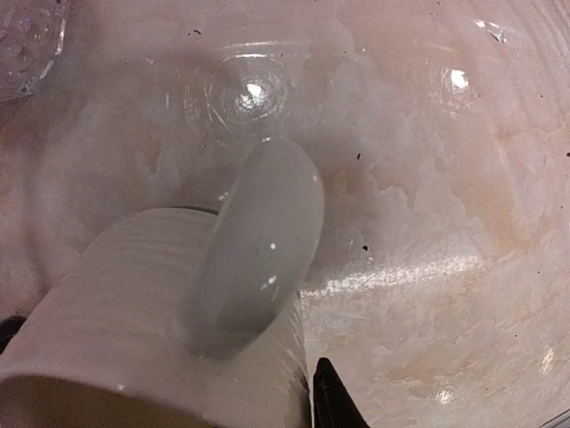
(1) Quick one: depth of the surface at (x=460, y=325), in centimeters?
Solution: 14.1 cm
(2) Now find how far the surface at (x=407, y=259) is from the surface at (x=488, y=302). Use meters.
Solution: 0.060 m
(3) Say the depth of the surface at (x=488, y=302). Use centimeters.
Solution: 13.8 cm
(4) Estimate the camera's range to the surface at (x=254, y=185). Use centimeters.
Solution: 12.1 cm
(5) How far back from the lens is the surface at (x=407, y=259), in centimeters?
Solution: 13.2 cm
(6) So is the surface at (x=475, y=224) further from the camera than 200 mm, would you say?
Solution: nope
